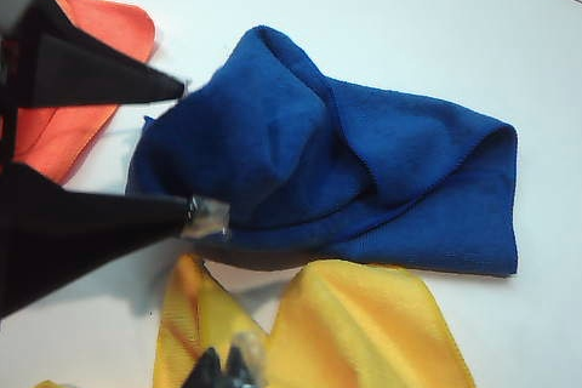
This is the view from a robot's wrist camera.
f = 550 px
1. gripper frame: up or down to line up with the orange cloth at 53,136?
down
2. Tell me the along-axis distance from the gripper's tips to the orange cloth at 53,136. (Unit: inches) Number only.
10.9
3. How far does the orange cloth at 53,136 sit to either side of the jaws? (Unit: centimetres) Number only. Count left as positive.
15.8
